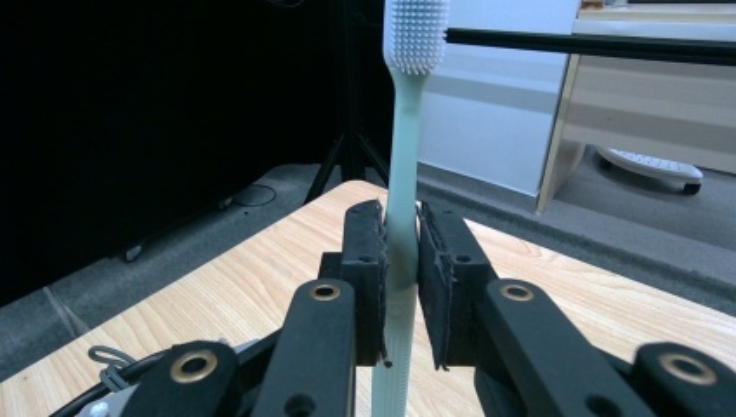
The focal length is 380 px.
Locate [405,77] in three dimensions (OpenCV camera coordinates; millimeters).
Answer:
(10, -33, 94)

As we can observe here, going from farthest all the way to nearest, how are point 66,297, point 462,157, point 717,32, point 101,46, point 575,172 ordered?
point 575,172, point 462,157, point 66,297, point 101,46, point 717,32

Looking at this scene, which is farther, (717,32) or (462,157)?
(462,157)

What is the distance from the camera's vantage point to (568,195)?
1.714m

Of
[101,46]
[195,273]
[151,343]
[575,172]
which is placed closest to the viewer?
[151,343]

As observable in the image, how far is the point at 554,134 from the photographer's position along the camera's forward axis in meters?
1.426

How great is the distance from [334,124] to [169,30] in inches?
34.38

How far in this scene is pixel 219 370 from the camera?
0.180 ft

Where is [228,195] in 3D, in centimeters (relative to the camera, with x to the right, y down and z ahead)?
(-59.9, -5.5, 162.6)

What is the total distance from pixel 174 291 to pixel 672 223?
5.914ft

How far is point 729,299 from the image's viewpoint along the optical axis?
1.161 meters

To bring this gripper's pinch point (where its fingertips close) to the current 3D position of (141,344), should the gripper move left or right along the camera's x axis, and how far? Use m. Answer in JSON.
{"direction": "left", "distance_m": 0.221}

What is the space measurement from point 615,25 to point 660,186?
103.5 cm

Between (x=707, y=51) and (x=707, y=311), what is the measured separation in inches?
30.24

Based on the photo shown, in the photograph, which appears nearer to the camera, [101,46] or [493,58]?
[101,46]

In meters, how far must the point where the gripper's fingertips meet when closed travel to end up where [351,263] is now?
0.038

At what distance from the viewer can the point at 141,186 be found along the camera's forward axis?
135.1cm

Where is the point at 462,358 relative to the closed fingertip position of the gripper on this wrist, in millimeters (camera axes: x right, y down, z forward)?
(11, 25, -33)

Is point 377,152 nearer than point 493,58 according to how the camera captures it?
No

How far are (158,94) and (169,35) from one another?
19.4 centimetres

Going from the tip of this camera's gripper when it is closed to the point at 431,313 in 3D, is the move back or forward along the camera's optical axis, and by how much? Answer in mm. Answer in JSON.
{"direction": "back", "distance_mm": 25}

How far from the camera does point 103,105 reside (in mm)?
1151

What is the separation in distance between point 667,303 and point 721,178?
6.551ft

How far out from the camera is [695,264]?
4.240ft

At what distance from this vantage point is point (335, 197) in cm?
56.9

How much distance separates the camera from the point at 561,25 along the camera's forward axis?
1.183 metres

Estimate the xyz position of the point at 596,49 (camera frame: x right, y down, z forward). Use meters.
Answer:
(0.583, -0.404, 0.953)
